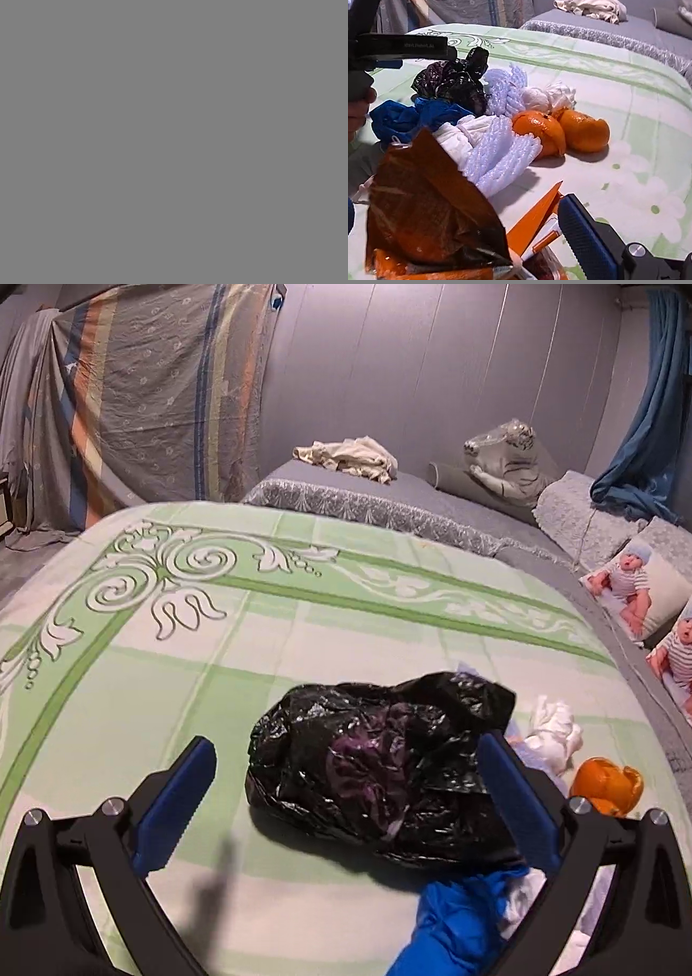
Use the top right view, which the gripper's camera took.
<question>Please report the distance between the lens and the surface at <471, 269>. Don't use digits.</question>
<answer>Ten centimetres.</answer>
<question>Of the two, the surface at <605, 178> and the torn orange foil snack wrapper at <441, 240>, which is closest to the camera?</question>
<answer>The torn orange foil snack wrapper at <441, 240>.</answer>
<question>What's the z-distance of the surface at <632, 249> from the camera? Don't use digits.</question>
<answer>Eight centimetres.</answer>
<question>The surface at <477, 89> — depth? Don't use digits.</question>
<answer>Twenty-seven centimetres.</answer>
<question>What's the distance to the surface at <388, 245> from the camera position? Don't use digits.</question>
<answer>Ten centimetres.</answer>
